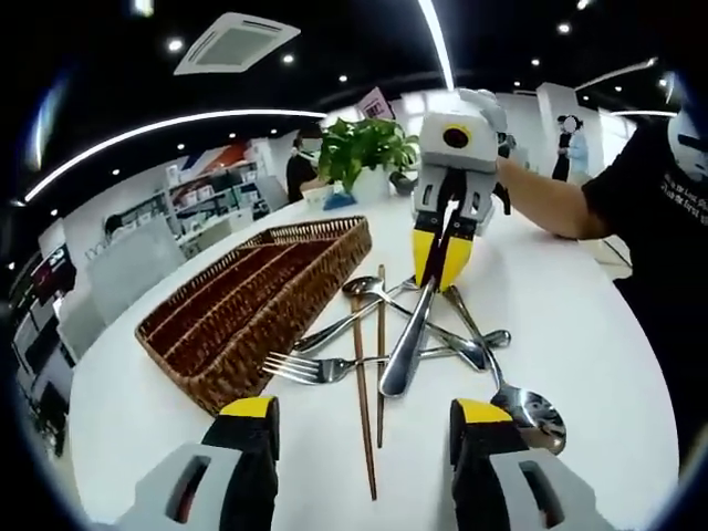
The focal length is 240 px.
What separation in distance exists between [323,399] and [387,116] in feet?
6.79

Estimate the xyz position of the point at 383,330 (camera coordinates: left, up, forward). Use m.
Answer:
(-0.014, -0.038, 0.206)

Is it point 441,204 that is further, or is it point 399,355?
point 441,204

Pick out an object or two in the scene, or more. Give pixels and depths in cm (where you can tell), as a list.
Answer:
- white table (575, 322)
- wicker tray (260, 299): 27.1 cm

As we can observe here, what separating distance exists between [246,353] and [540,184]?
1.387ft

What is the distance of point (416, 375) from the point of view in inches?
6.20

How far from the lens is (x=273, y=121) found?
4064 millimetres

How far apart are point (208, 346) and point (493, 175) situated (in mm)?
339

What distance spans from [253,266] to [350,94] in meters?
4.89

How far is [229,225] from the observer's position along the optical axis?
246.5cm

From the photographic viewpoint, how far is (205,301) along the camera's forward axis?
0.27 m

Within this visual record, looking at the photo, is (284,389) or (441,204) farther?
(441,204)

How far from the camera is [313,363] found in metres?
0.18

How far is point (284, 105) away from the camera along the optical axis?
3.37 m

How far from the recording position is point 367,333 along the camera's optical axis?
0.683ft

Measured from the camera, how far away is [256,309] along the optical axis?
26.3 centimetres

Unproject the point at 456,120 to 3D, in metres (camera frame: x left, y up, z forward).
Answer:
(-0.074, 0.140, 0.148)

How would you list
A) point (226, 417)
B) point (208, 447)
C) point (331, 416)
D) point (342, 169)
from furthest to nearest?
point (342, 169)
point (331, 416)
point (226, 417)
point (208, 447)
